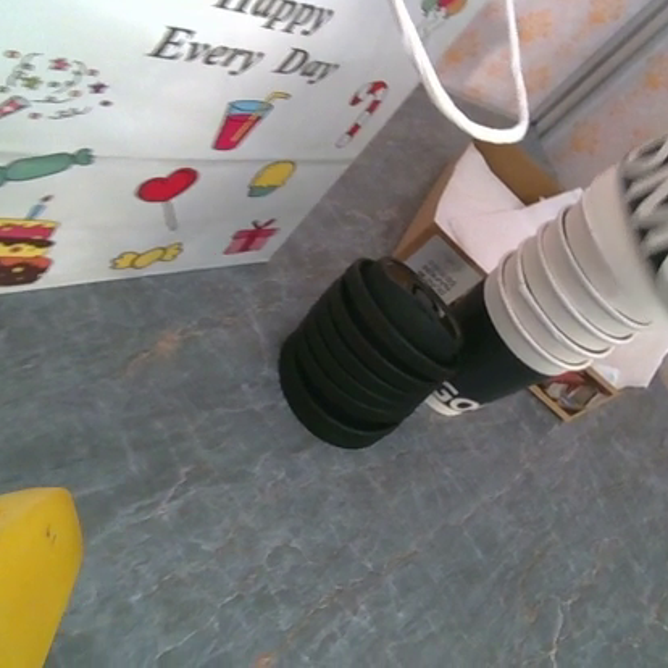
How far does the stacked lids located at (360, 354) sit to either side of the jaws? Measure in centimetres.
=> Just about 1.3 centimetres to the left.
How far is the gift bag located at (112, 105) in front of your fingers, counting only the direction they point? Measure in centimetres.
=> 17.0 centimetres more.
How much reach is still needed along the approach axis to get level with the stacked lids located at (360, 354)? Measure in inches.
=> Something like 8.8 inches.
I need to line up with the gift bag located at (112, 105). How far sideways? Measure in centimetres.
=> Something like 10.2 centimetres to the left.
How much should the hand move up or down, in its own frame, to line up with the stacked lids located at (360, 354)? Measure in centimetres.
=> The gripper should go 11.3 centimetres down.
